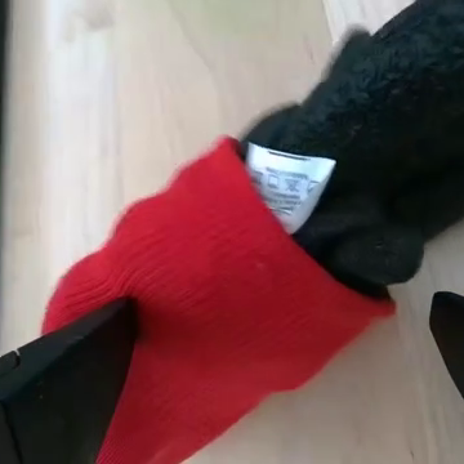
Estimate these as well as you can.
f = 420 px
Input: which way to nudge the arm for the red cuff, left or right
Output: Left
